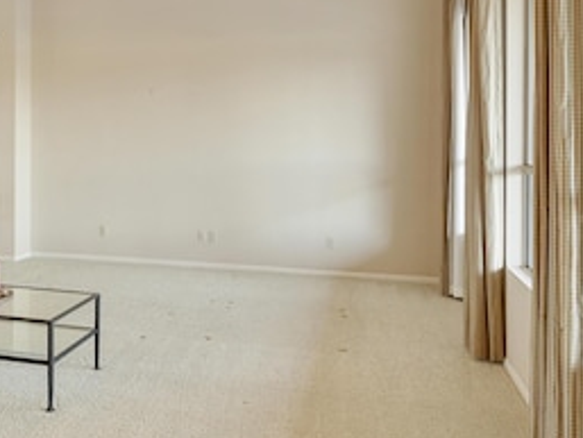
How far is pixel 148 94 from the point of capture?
7014mm

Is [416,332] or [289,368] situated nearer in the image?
[289,368]

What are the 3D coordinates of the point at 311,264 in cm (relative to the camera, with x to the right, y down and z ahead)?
(16, 42, 704)

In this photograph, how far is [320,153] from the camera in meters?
6.87

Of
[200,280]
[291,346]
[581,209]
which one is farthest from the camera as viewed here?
[200,280]

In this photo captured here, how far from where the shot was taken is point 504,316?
455cm

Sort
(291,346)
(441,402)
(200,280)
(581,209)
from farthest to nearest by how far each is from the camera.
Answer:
(200,280)
(291,346)
(441,402)
(581,209)

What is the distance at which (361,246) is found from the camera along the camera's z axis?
22.8 ft

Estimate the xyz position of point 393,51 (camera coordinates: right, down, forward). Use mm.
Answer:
(910, -1555, 6695)

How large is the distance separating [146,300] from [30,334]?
1845 mm

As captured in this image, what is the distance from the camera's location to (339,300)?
237 inches

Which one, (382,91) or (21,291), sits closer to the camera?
(21,291)

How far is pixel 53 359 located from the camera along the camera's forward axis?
10.8 feet

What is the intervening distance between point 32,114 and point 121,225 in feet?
5.01

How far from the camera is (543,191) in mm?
2762

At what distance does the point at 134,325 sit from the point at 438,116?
3.43 metres

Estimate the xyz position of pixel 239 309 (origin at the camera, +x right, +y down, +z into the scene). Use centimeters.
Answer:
(-42, 68, 556)

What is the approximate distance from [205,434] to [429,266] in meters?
4.02

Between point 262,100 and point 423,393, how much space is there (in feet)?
12.1

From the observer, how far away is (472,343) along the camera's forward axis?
4636 mm

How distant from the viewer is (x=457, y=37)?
573cm

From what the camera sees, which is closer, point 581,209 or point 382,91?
point 581,209

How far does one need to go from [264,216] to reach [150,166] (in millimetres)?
1252
